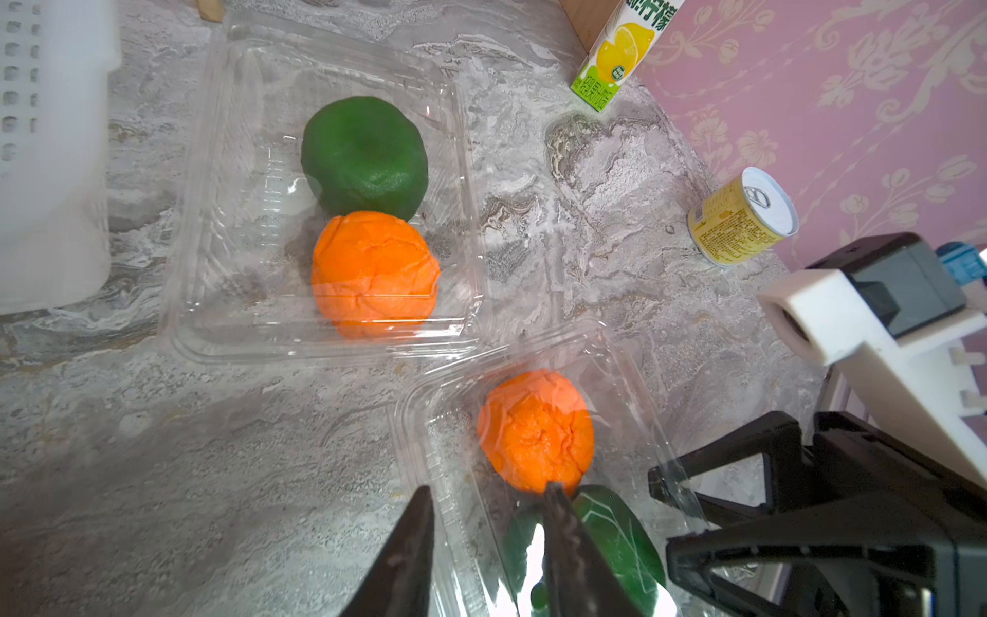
Which is nearer to bumping into the top border of the picture: the dark green fruit seen at (365, 161) or the bright orange seen at (375, 266)?
Options: the bright orange | the dark green fruit
Answer:
the dark green fruit
If the camera rolled a full turn around its lens axis, which side of the image would the container seen at (238, 305) be on, right or left?
Options: right | left
Answer:
left
